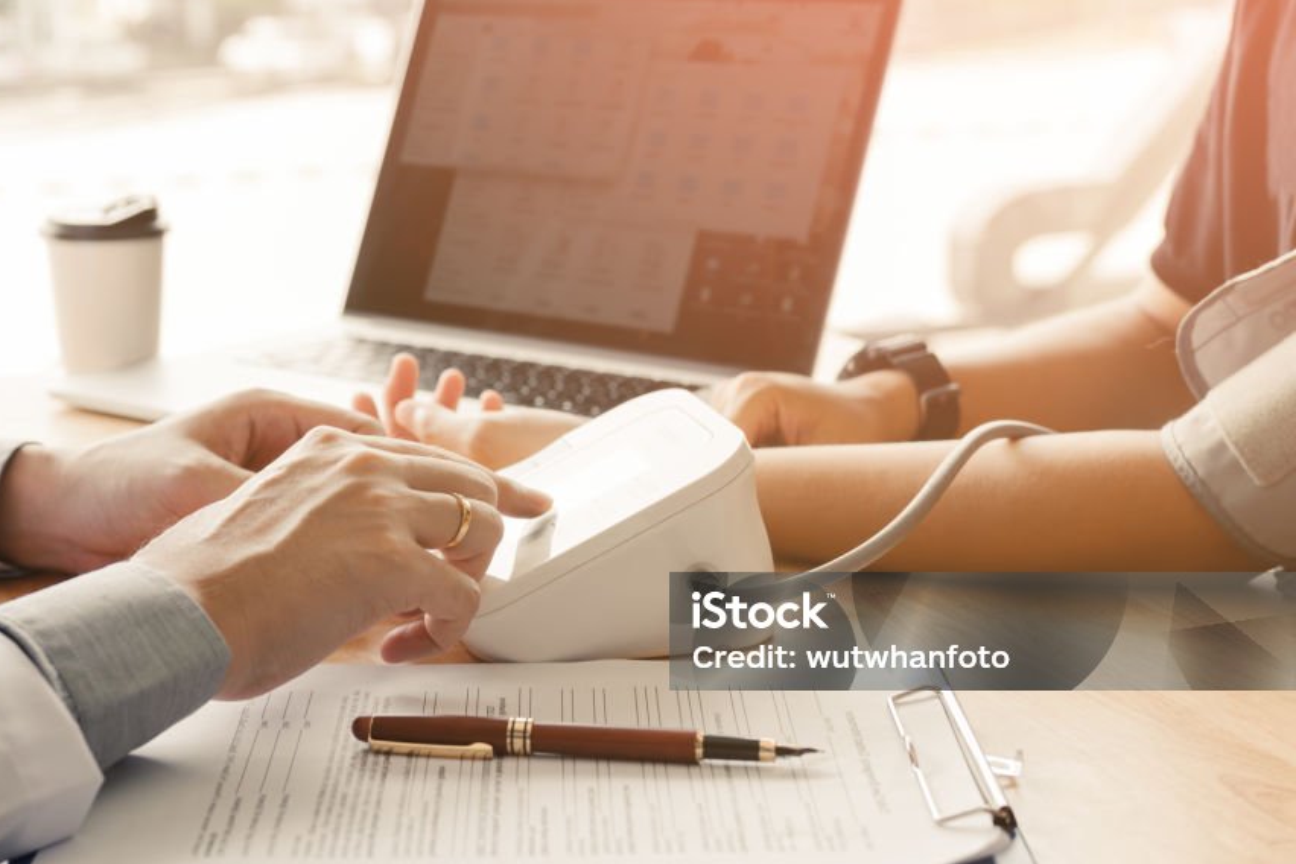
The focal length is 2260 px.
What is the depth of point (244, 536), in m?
0.74
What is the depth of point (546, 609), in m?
0.77
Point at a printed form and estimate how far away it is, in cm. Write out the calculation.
Pixel: (513, 810)
Opposite edges: (38, 857), (965, 787)
Span in pixels = sqrt((965 - 38)^2 + (857 - 787)^2) = 930 px
Actual span ≈ 27.9 cm
Depth = focal length * actual span / span in pixels = 2260 * 27.9 / 930 = 67.8 cm
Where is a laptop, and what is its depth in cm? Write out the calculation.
Pixel: (590, 196)
Opposite edges: (73, 402), (890, 47)
Span in pixels = sqrt((890 - 73)^2 + (402 - 47)^2) = 891 px
Actual span ≈ 44.9 cm
Depth = focal length * actual span / span in pixels = 2260 * 44.9 / 891 = 113.9 cm
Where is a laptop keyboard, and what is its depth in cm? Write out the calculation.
Pixel: (475, 368)
Opposite edges: (257, 358), (694, 387)
Span in pixels = sqrt((694 - 257)^2 + (387 - 358)^2) = 438 px
Actual span ≈ 21.4 cm
Depth = focal length * actual span / span in pixels = 2260 * 21.4 / 438 = 110.4 cm
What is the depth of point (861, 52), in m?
1.08
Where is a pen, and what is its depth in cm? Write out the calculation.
Pixel: (557, 738)
Opposite edges: (350, 729), (814, 753)
Span in pixels = sqrt((814 - 350)^2 + (753 - 729)^2) = 465 px
Actual span ≈ 14.4 cm
Depth = focal length * actual span / span in pixels = 2260 * 14.4 / 465 = 70.0 cm
